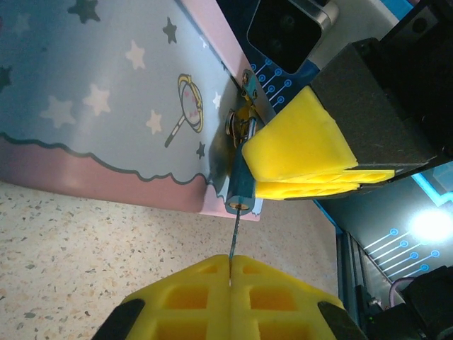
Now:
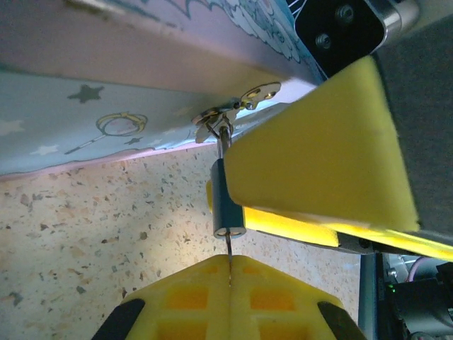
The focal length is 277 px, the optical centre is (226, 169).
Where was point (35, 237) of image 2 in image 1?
out of view
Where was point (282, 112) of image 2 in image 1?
moved
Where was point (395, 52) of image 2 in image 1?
moved
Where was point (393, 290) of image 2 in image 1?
[373, 322]
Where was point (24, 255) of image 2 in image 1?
out of view
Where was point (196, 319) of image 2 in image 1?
on the gripper
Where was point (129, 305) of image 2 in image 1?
on the gripper
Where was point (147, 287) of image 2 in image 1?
on the gripper
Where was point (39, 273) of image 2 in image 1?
out of view
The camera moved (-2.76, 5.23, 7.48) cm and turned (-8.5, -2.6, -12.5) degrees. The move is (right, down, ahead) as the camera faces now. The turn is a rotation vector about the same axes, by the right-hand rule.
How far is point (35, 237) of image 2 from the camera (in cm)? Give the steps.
Match in image 1: out of view, so can't triangulate
Estimated depth ≈ 8.2 cm
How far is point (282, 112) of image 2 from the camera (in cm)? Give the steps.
Match in image 1: it moved, so can't triangulate
Estimated depth ≈ 6.1 cm
